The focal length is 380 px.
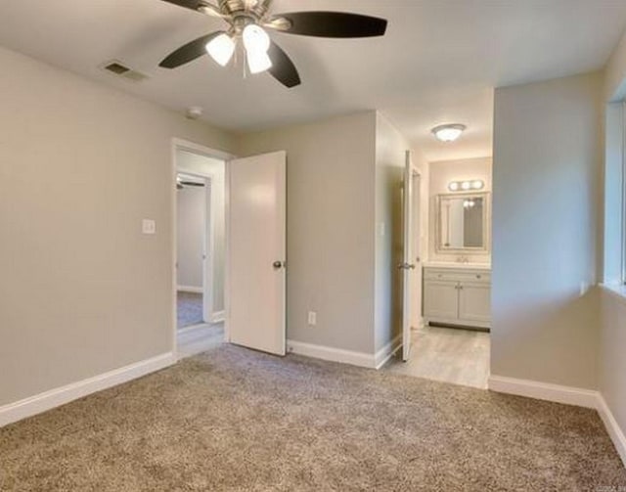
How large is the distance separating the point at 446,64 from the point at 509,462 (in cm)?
234

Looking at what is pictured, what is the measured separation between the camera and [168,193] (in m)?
3.40

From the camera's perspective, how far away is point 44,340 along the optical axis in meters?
2.51

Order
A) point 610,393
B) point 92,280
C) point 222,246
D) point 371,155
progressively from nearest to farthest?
point 610,393, point 92,280, point 371,155, point 222,246

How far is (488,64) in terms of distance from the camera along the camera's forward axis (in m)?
2.47

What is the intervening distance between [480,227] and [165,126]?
4.13 meters

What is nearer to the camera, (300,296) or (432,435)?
(432,435)

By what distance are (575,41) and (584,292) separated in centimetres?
160

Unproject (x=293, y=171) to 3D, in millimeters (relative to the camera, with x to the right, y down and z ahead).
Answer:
(-190, -740, 3809)

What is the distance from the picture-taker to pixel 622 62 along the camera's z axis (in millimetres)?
2115

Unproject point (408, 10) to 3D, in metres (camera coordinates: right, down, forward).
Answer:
(0.47, -1.17, 1.90)

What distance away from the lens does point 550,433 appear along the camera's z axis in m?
2.27

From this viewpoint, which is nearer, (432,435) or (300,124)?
(432,435)

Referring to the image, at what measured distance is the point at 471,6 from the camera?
1859 millimetres

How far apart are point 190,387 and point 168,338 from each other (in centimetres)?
67

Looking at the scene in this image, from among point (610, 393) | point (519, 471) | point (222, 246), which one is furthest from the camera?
point (222, 246)

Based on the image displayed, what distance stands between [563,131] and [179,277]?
7.29 m

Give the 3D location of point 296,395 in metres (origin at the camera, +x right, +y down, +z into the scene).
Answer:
(-0.12, 1.09, 2.78)

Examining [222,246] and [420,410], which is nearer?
[420,410]

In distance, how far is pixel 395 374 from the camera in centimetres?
325

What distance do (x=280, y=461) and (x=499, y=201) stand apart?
230cm

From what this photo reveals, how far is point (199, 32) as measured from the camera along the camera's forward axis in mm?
2129

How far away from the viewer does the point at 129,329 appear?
3.07 metres
